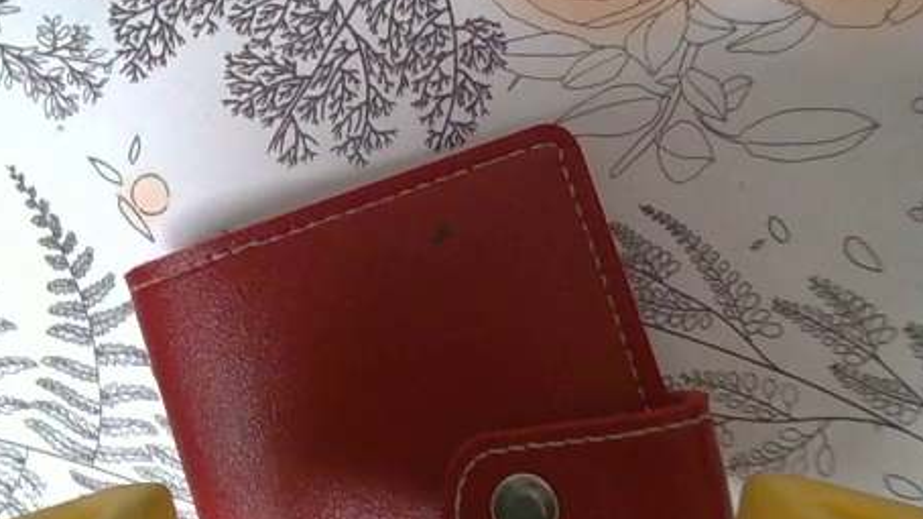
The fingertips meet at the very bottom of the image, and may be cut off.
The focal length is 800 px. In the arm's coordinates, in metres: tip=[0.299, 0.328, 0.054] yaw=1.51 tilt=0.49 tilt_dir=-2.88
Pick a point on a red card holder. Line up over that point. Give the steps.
Red card holder: pixel (458, 489)
Where the gripper would land: (477, 475)
Error right in the picture ~ -0.003 m
Error up in the picture ~ -0.001 m
Picture right, in the arm's axes = (cos(yaw), sin(yaw)) = (cos(1.51), sin(1.51)) = (0.061, 0.998)
Picture up, in the arm's axes = (-sin(yaw), cos(yaw)) = (-0.998, 0.061)
Move = error right * picture right + error up * picture up = -0.003 * (0.061, 0.998) + (-0.001) * (-0.998, 0.061) = (0.001, -0.003) m
Target = tip + move = (0.299, 0.328) + (0.001, -0.003) = (0.300, 0.325) m
Length of the move = sqrt(0.001**2 + (-0.003)**2) = 0.003 m
Lined up before moving (within 0.02 m)? 0.003 < 0.02, so yes
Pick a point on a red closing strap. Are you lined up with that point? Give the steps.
Red closing strap: pixel (639, 487)
Where the gripper would land: (477, 475)
Error right in the picture ~ 0.021 m
Error up in the picture ~ -0.001 m
Picture right, in the arm's axes = (cos(yaw), sin(yaw)) = (cos(1.51), sin(1.51)) = (0.061, 0.998)
Picture up, in the arm's axes = (-sin(yaw), cos(yaw)) = (-0.998, 0.061)
Move = error right * picture right + error up * picture up = 0.021 * (0.061, 0.998) + (-0.001) * (-0.998, 0.061) = (0.002, 0.021) m
Target = tip + move = (0.299, 0.328) + (0.002, 0.021) = (0.301, 0.349) m
Length of the move = sqrt(0.002**2 + 0.021**2) = 0.021 m
Lined up (within 0.02 m)? 0.021 >= 0.02, so no
